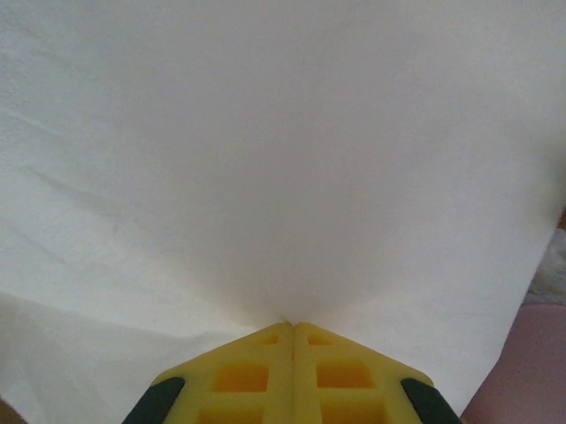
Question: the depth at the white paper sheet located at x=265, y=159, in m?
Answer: Approx. 0.12 meters

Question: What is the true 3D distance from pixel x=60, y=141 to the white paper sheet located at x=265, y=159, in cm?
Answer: Approx. 7 centimeters

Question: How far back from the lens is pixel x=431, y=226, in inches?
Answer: Approx. 5 inches

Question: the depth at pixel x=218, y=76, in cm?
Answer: Approx. 11 centimeters

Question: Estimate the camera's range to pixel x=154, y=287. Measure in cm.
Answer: Approx. 14 centimeters

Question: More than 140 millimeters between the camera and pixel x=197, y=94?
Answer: No

